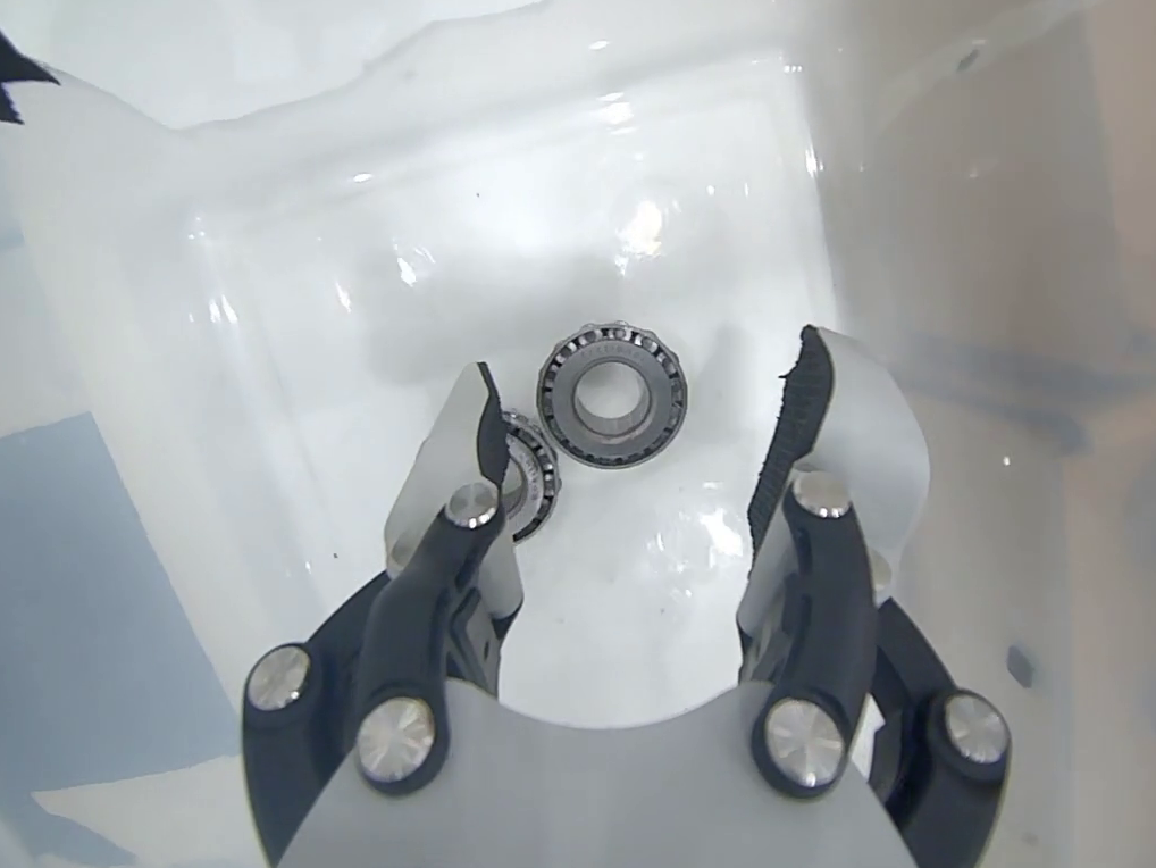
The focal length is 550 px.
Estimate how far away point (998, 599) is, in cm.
11.6
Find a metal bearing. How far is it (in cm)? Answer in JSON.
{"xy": [610, 441], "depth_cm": 14.2}
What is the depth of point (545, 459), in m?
0.144
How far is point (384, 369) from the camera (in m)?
0.151
